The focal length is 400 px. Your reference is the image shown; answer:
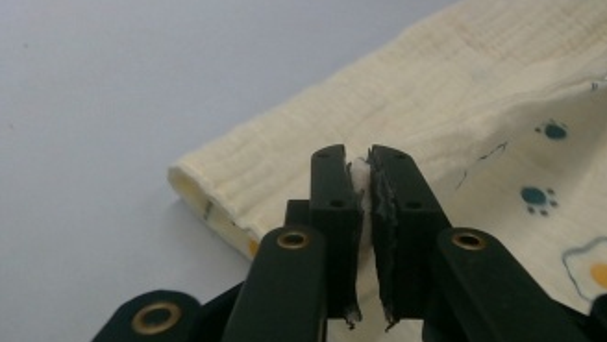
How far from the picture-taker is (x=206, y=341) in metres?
0.063

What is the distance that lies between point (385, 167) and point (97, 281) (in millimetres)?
114

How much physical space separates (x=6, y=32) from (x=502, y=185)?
0.305 m

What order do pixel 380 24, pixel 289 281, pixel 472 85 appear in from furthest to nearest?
1. pixel 380 24
2. pixel 472 85
3. pixel 289 281

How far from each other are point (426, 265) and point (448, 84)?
0.517ft

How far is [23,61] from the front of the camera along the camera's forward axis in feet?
0.804

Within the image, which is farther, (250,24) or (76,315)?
(250,24)

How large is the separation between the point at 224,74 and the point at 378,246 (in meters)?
0.165

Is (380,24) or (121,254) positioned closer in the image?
(121,254)

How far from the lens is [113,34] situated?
0.860 ft

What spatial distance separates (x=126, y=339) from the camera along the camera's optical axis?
5.6 centimetres

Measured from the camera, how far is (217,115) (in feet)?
0.681

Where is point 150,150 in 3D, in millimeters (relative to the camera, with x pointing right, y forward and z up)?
(-71, 192, 9)

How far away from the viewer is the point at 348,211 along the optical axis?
84 millimetres

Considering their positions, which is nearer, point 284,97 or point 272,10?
point 284,97

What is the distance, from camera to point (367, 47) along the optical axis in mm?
245

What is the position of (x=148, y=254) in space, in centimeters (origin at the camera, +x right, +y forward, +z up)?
(-5.8, 15.5, -3.2)

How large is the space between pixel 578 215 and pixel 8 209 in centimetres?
23.6

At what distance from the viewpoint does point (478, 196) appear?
166 mm

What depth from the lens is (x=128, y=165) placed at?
18.7 cm

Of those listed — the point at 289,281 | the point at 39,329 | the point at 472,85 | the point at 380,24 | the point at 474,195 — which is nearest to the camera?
the point at 289,281

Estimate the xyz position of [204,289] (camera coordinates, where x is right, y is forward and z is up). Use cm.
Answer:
(-3.5, 14.4, -4.3)

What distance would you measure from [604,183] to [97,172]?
225mm
